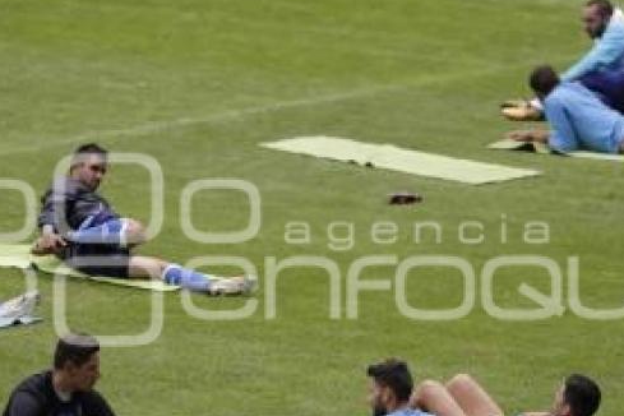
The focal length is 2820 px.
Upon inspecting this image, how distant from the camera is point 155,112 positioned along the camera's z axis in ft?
111

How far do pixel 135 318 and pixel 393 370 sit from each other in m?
7.21

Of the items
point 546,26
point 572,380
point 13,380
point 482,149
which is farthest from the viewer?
point 546,26

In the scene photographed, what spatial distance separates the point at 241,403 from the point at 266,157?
10.0 meters

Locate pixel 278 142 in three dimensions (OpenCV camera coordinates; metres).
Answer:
(-0.38, -0.76, 32.39)

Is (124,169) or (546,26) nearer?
(124,169)

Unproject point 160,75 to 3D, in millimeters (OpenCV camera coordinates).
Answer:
(-1945, -1691, 36093)

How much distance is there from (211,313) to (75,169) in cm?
220

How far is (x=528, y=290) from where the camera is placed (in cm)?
2591

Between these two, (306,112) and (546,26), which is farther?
(546,26)

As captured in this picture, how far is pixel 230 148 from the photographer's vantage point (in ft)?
105

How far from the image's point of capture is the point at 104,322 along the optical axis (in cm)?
2440

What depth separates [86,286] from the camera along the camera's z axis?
2575cm

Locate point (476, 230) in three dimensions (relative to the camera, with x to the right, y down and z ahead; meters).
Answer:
(1.65, 0.22, 28.25)

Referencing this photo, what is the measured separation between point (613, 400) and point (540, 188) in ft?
27.4

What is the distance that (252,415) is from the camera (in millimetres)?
21434

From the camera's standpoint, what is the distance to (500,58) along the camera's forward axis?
37.9m

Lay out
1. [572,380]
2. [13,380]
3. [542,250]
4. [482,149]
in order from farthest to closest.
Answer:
[482,149], [542,250], [13,380], [572,380]

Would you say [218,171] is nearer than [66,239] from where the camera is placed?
No

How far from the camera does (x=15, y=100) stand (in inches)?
1352

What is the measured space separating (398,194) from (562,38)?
1025cm

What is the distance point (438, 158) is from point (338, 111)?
2877 millimetres

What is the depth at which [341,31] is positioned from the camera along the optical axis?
39.3 metres
